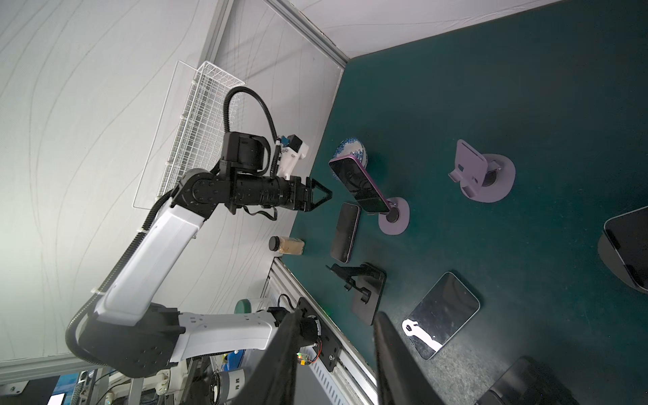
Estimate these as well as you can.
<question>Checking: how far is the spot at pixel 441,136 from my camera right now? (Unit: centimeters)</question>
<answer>About 49.4 centimeters.</answer>
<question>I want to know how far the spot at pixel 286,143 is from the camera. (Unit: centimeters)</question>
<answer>Maybe 43.8 centimeters.</answer>
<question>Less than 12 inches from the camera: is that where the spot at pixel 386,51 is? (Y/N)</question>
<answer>N.</answer>
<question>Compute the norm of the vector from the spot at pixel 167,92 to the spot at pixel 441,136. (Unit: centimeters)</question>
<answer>That's roughly 63.9 centimeters.</answer>
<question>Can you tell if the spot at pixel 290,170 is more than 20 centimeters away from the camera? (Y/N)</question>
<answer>Y.</answer>
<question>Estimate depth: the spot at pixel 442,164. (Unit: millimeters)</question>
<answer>Its depth is about 477 millimeters.</answer>
